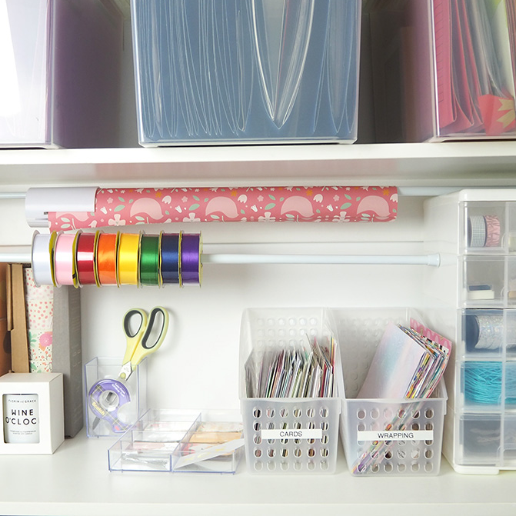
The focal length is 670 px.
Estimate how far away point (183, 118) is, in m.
0.824
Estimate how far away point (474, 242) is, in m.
0.895
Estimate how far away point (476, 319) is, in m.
0.908
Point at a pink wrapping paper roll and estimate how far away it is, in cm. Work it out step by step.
Pixel: (231, 205)
Edges: (48, 214), (394, 200)
Span in pixels = √((394 - 48)² + (214 - 200)²) = 346 px
Real span ≈ 51.1 cm
Distance from the camera = focal length · real span / span in pixels = 670 · 51.1 / 346 = 99.0 cm
